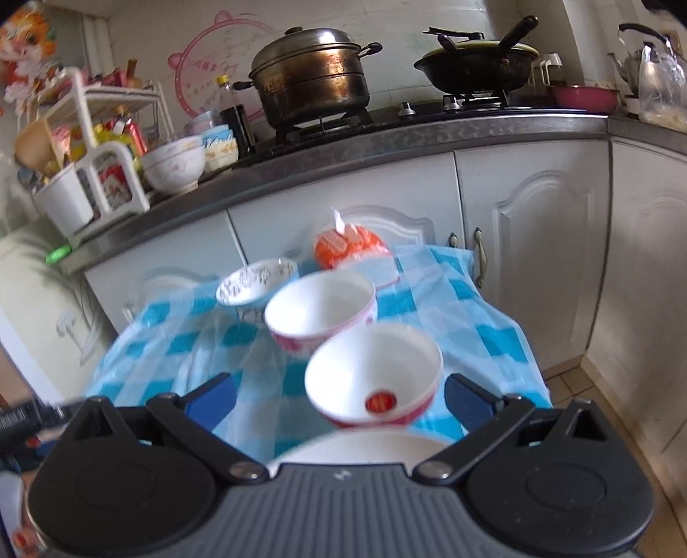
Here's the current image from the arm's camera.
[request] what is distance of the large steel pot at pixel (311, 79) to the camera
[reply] approximately 523 millimetres
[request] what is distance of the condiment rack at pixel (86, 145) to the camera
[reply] approximately 398 millimetres
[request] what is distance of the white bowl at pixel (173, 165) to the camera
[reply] approximately 449 millimetres
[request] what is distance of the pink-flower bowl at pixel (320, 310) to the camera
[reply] approximately 382 millimetres
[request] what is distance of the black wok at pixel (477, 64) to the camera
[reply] approximately 490 millimetres
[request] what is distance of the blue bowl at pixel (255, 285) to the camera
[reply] approximately 470 millimetres
